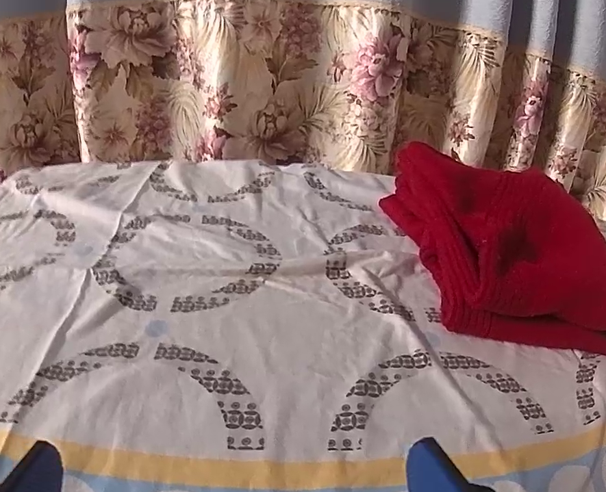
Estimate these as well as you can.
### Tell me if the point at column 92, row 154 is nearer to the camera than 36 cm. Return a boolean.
false

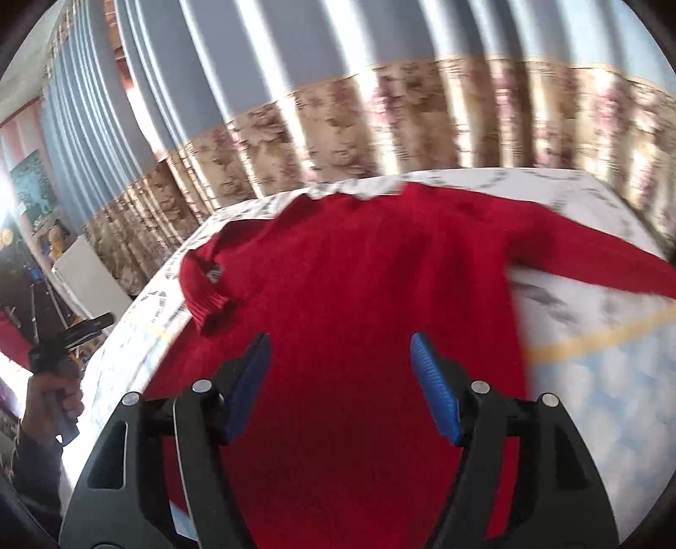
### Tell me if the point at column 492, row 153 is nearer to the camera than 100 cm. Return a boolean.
true

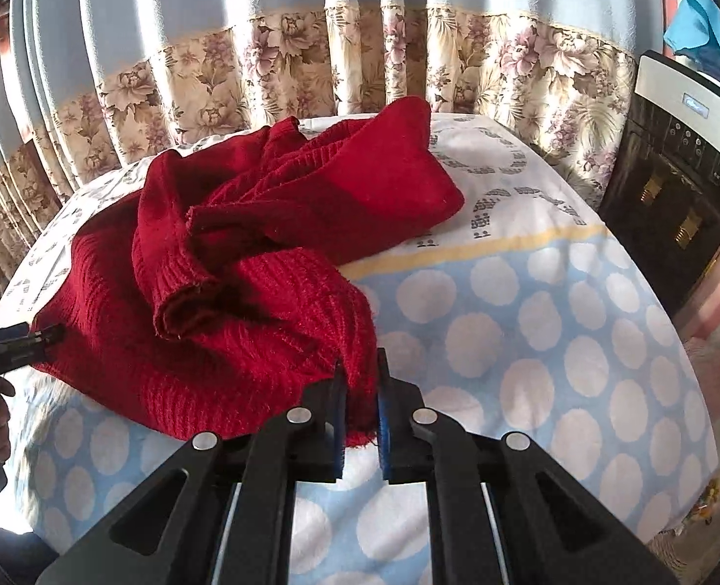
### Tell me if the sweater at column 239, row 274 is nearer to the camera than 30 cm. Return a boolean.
true

